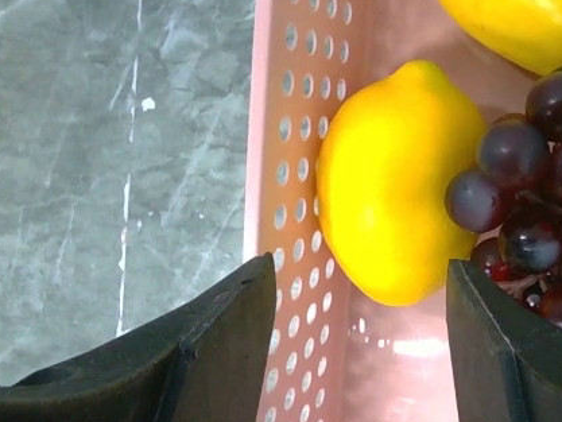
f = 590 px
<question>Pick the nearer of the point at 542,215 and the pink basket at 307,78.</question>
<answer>The point at 542,215.</answer>
